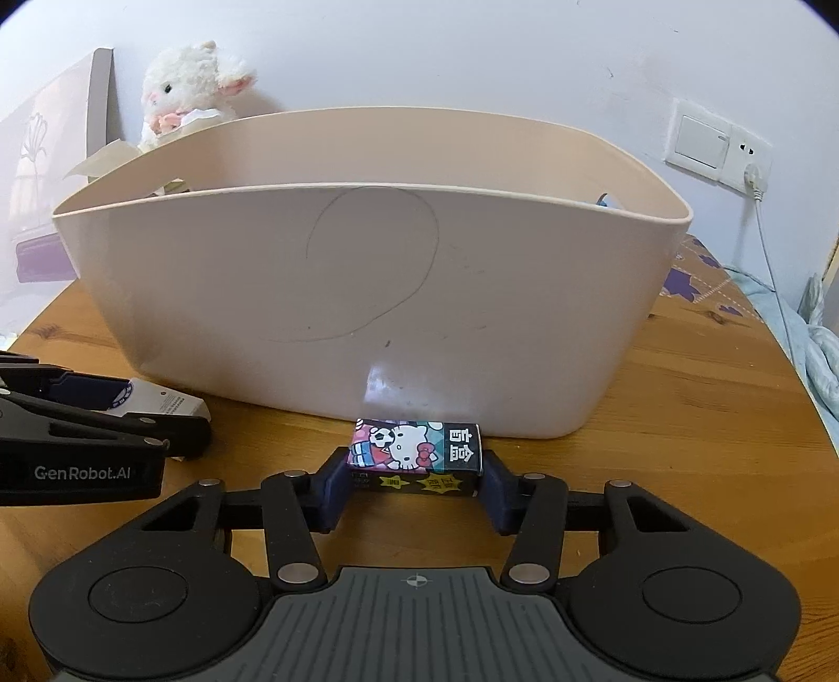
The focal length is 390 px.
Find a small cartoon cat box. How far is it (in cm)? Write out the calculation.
Position in the image: (435, 458)
Edge pixels: (348, 453), (481, 460)
Span in pixels = sqrt((481 - 348)^2 + (460 - 453)^2) = 133 px
True span ≈ 4.5 cm
Depth = focal length * true span / span in pixels = 390 * 4.5 / 133 = 13.2 cm
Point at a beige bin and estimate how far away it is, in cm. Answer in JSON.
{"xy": [368, 261], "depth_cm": 10.7}
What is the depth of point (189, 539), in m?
0.060
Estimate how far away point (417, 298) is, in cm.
11.5
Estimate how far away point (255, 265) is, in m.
0.112
